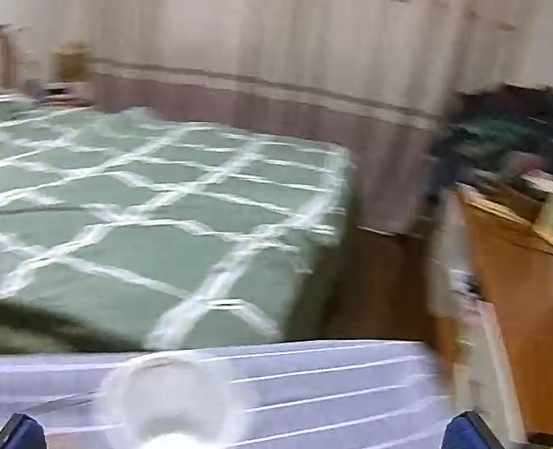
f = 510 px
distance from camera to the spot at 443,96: 2.88 m.
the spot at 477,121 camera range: 2.30 m.
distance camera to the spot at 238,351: 0.45 m.
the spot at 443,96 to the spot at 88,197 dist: 2.31 m.
